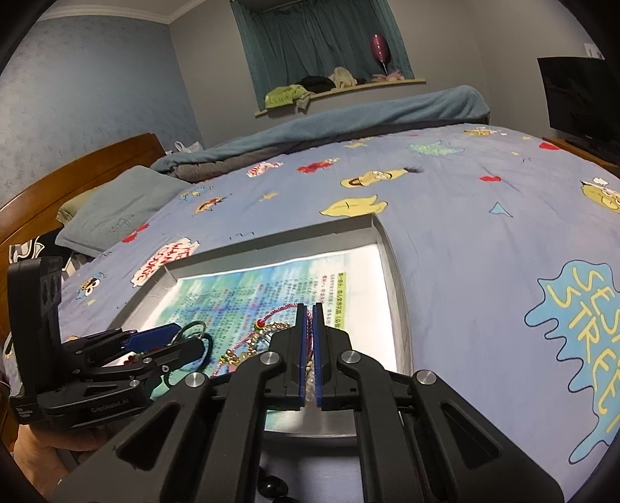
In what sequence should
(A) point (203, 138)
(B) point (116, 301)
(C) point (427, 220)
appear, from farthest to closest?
(A) point (203, 138)
(B) point (116, 301)
(C) point (427, 220)

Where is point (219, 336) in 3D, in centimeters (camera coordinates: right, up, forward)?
(-7.6, -7.3, 19.1)

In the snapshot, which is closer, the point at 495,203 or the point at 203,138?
the point at 495,203

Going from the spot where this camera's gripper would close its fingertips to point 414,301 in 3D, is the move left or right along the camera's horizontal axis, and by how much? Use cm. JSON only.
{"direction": "right", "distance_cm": 7.6}

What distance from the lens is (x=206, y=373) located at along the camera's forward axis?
0.158 m

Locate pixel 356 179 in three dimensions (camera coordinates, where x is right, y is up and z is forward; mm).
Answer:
(98, 148, 450)

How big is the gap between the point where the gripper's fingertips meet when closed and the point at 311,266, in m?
0.112

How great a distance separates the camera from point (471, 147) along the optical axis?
43.8 cm

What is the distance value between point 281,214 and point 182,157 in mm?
1138

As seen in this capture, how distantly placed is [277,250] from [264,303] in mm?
66

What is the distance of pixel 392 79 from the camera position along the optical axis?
1.667 m

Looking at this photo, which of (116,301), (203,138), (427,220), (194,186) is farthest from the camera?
(203,138)

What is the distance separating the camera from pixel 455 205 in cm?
24.8

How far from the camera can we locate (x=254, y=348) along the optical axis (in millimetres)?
169

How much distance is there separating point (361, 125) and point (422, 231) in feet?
2.852

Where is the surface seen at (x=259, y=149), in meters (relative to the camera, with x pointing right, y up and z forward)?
(-0.225, 0.494, 1.040)

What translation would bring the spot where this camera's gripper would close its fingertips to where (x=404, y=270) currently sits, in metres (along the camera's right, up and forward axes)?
(0.082, 0.023, 0.061)

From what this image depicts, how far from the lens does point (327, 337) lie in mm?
93

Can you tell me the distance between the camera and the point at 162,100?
5.041 ft

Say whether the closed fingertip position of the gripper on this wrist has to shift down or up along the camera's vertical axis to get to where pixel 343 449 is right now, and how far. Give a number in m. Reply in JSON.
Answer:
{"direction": "down", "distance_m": 0.061}

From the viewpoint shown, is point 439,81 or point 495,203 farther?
point 439,81

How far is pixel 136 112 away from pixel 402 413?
86.51 inches

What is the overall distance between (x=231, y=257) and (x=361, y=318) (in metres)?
0.174

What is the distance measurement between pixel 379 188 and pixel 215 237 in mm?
299

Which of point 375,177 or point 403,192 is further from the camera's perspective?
point 375,177

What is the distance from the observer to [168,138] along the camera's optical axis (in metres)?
1.653

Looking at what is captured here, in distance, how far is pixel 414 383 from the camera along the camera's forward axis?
63mm
